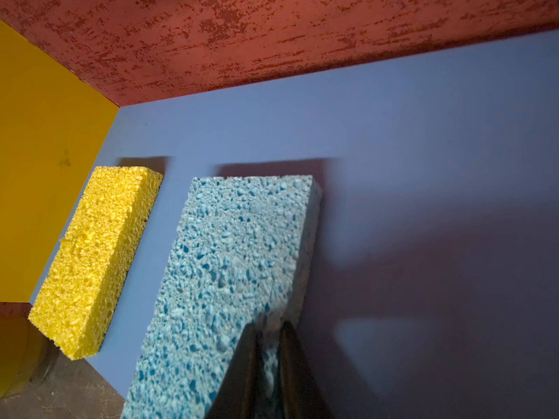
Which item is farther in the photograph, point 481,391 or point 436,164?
point 436,164

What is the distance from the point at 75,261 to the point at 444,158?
0.23 m

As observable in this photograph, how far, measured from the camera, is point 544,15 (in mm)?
218

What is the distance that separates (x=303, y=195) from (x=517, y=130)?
8.4cm

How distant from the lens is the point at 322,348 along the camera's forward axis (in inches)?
3.85

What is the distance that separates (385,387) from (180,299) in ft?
0.29

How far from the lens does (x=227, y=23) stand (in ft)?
0.94

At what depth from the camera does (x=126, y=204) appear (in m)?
0.16

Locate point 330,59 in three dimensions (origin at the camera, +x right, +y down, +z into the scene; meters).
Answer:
(0.064, -0.181, 0.304)

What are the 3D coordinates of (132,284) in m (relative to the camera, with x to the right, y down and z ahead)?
(-0.099, 0.047, 0.154)

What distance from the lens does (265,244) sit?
0.335ft

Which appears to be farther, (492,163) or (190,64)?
(190,64)

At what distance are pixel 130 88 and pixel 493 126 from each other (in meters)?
0.59

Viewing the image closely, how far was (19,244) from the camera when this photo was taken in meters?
0.19

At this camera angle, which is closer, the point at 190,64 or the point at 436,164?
the point at 436,164

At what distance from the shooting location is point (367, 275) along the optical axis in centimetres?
10.0

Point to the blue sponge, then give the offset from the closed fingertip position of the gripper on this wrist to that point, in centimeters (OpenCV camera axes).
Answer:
(235, 254), offset (-1.3, -2.9, 1.0)

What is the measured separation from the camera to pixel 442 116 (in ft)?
0.35
